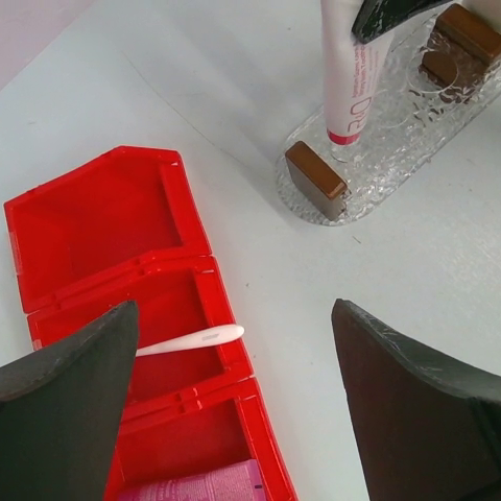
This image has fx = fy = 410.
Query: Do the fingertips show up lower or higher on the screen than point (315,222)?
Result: Lower
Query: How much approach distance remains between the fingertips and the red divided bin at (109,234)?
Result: 22.9 cm
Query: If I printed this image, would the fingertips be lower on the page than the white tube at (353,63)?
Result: Yes
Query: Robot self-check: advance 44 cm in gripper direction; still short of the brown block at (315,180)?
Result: No
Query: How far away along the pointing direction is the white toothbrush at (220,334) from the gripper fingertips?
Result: 9.3 cm
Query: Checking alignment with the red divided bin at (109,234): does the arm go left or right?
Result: Left
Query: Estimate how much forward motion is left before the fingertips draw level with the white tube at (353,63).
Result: 14.3 cm
